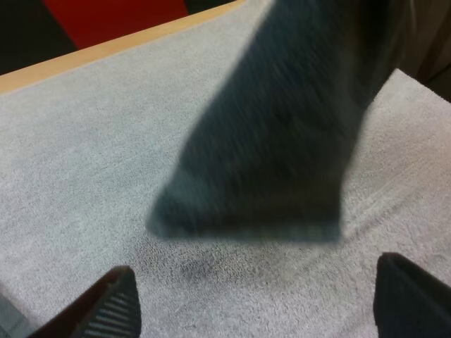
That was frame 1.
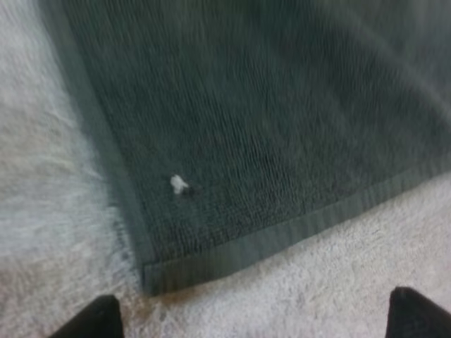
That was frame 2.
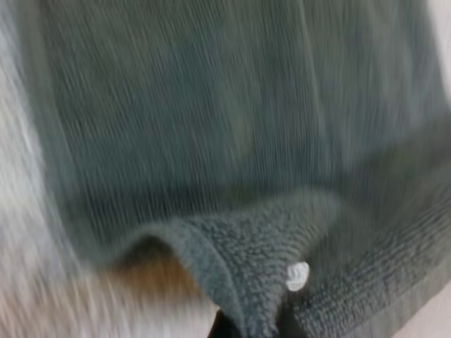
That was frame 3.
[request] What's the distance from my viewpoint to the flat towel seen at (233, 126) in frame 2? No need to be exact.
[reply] about 188 millimeters
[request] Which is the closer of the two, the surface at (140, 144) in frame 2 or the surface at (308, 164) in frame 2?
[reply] the surface at (140, 144) in frame 2
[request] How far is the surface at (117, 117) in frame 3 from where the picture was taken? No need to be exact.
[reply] about 104 millimeters
